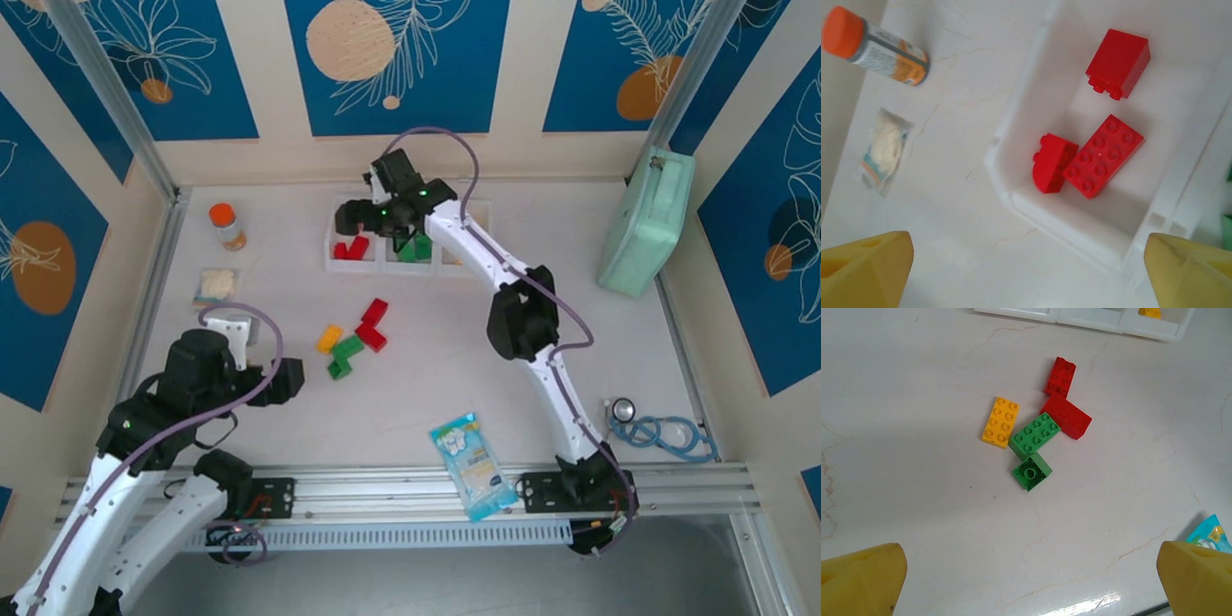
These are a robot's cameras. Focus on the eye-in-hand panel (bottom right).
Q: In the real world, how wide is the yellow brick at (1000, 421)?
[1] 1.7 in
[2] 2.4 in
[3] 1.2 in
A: [3]
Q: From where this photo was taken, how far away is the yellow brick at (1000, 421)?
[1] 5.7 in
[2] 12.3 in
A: [2]
